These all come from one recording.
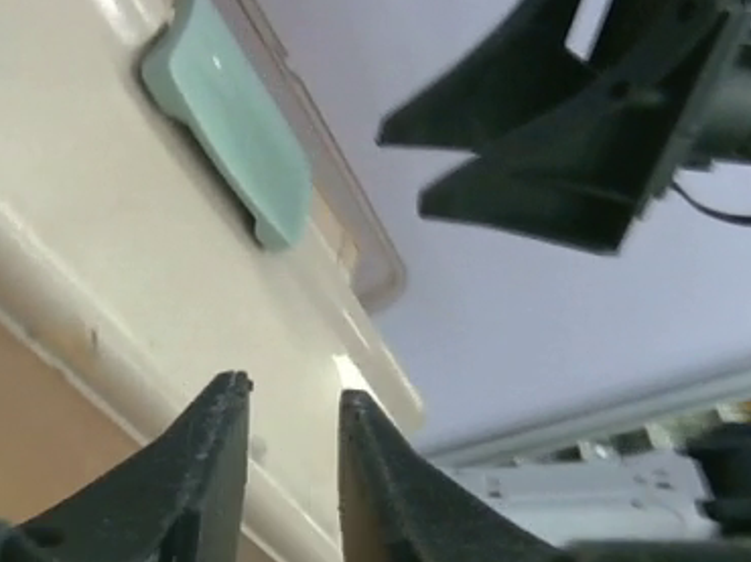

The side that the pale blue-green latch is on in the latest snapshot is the left.
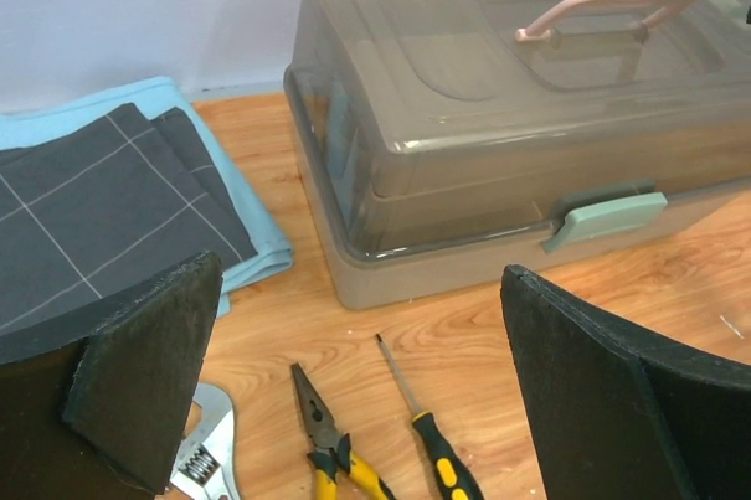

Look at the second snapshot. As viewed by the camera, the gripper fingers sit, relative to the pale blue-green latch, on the left.
